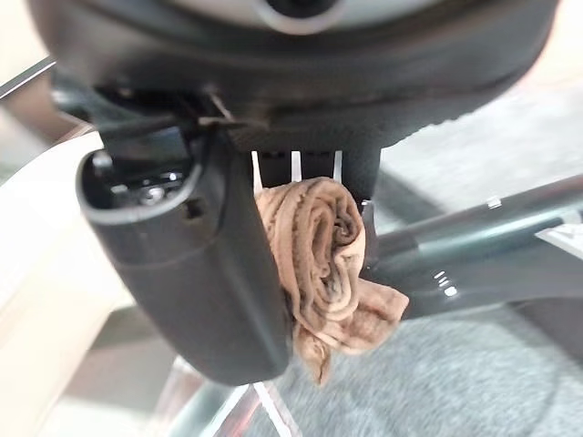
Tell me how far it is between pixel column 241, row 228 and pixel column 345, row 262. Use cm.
~4.7 cm

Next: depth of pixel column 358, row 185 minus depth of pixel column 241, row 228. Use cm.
~4.8 cm

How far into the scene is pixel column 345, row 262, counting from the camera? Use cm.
~9.9 cm

